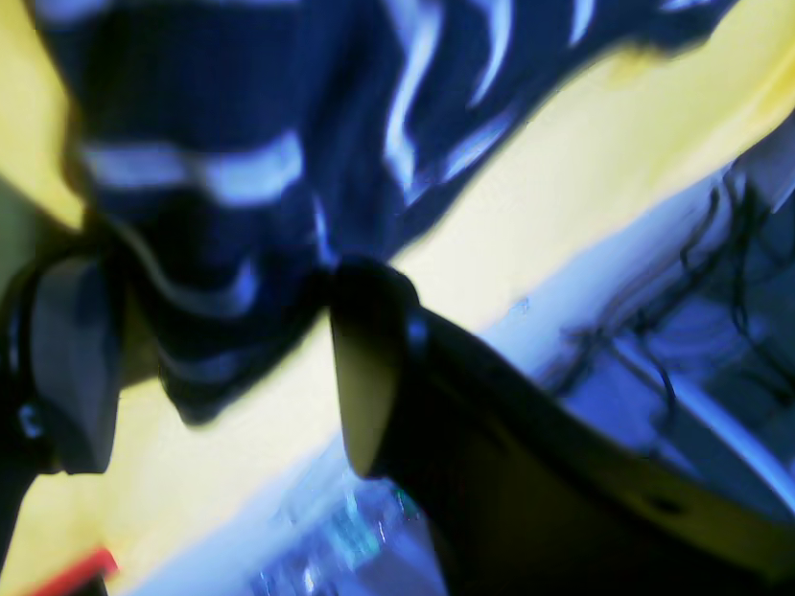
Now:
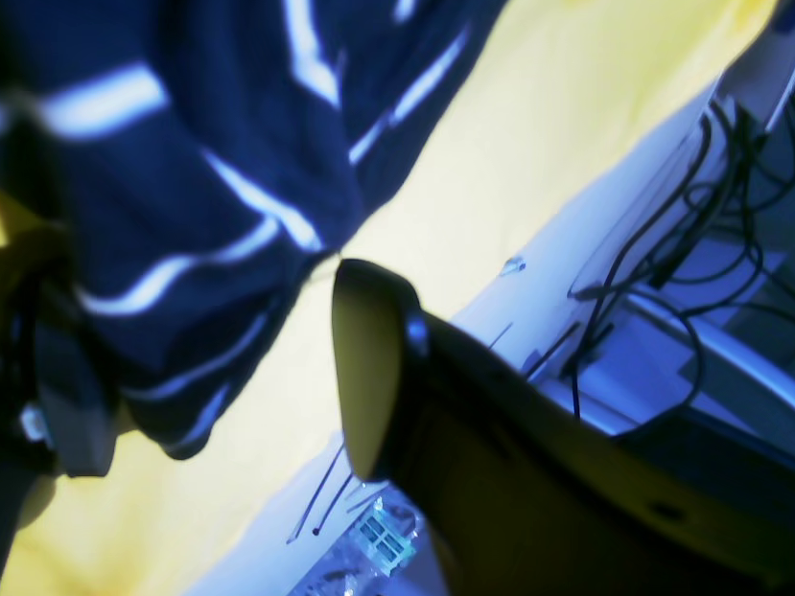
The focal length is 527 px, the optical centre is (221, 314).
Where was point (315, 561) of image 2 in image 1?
[289, 547]
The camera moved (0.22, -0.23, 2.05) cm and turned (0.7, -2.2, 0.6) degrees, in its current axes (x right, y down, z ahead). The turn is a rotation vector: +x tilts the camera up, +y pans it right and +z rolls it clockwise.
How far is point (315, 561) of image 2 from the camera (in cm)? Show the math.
Match in image 1: (289, 547)
Lens distortion: small
Corrected for the turn = (289, 547) rotated by (-0.7, 2.2, -0.6) degrees = (313, 555)
Disparity in y = 555 − 561 = -6 px, too small to triangulate
Estimated depth ≈ 52.8 cm
